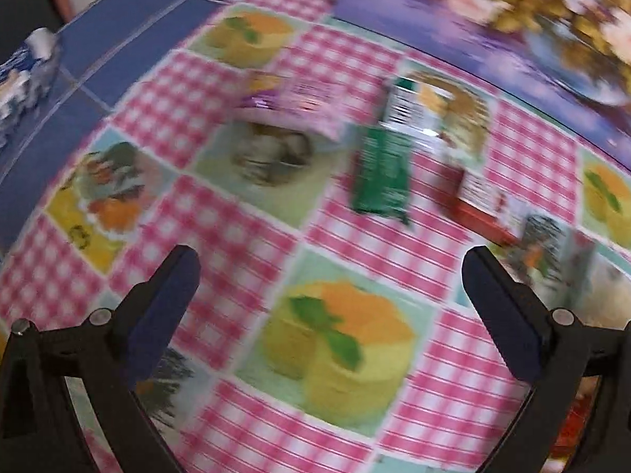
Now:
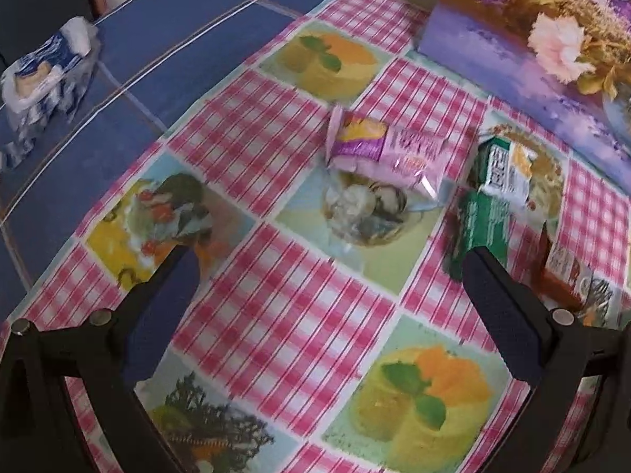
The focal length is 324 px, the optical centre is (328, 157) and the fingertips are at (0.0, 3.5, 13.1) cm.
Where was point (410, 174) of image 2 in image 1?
[306, 117]
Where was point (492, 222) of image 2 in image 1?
[391, 155]
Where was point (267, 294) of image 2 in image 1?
[184, 235]
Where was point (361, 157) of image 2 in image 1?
[259, 107]
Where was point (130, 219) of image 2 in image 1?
[80, 186]
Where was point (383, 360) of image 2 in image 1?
[289, 294]
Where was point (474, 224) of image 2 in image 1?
[371, 158]
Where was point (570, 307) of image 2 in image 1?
[502, 244]
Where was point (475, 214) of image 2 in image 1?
[372, 149]
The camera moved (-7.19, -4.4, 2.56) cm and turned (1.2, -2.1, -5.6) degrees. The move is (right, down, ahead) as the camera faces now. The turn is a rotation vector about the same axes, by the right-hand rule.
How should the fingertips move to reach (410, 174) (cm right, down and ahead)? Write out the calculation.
Match in image 1: (306, 117)
Lens distortion: small
Without the rotation = (306, 117) rotated by (-1.2, 2.1, 5.6) degrees = (322, 123)
Shift in x = 322 - 410 = -88 px
Pixels from centre = 322 - 328 = -6 px
Depth = (focal length × move right - pixels from centre × move ahead) / shift = (324 × (-7.19) - (-6) × 2.56) / (-88) = (-2329.56 - (-15.36)) / (-88) = -2314.2 / (-88) = 26.3 cm
Right of the camera ≈ 6.8 cm
Down from the camera ≈ 1.4 cm
From the fingertips = (right, down, depth) - fingertips = (6.8, 1.4, 26.3) - (0.0, 3.5, 13.1) = (6.8, -2.1, 13.2) cm
Between the fingers? no
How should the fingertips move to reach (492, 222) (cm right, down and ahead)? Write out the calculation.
Match in image 1: (391, 155)
Lens distortion: too large to triangulate
Depth ≈ 23.6 cm
Right of the camera ≈ 13.3 cm
Down from the camera ≈ 5.2 cm
From the fingertips = (right, down, depth) - fingertips = (13.3, 5.2, 23.6) - (0.0, 3.5, 13.1) = (13.3, 1.7, 10.5) cm
Between the fingers? no
